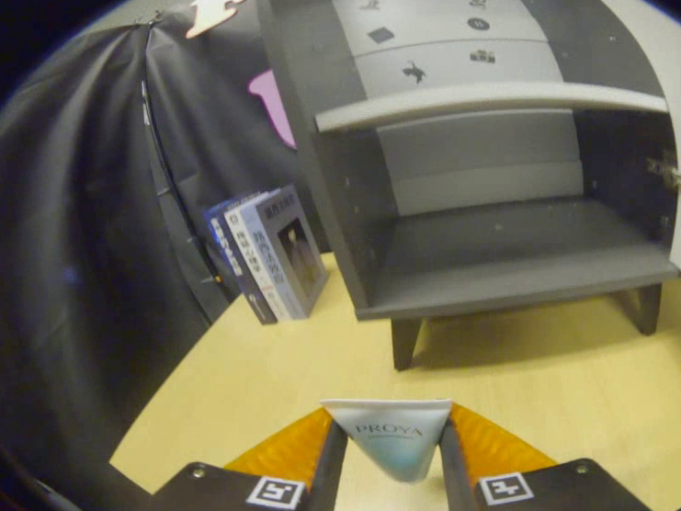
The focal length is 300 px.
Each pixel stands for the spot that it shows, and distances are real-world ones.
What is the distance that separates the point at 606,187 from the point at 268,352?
0.584 meters

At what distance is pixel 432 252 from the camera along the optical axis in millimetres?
328

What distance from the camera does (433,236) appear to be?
0.369 metres

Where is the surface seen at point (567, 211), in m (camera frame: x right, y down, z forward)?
(0.303, -0.081, 0.323)

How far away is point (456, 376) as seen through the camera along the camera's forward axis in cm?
28.1

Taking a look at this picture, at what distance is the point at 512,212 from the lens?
1.213 ft

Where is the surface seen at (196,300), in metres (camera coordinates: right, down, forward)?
(-0.421, 0.134, 0.791)

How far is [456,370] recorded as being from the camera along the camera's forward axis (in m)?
0.288

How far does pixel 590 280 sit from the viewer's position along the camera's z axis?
0.190 meters

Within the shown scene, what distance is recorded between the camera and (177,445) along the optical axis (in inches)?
11.38

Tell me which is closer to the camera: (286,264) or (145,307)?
(286,264)

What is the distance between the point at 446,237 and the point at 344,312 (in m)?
0.218

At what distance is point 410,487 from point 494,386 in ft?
0.482

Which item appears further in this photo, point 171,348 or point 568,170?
point 171,348

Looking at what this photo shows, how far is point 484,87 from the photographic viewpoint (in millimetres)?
171

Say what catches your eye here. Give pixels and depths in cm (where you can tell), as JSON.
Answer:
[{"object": "dark grey cabinet", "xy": [482, 179], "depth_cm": 42.1}, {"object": "black cloth wall", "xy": [73, 252]}, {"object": "yellow wooden tabletop", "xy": [580, 389], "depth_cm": 19.5}]

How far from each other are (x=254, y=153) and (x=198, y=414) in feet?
1.912

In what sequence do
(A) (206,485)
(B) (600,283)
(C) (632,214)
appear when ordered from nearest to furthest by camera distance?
(A) (206,485), (B) (600,283), (C) (632,214)
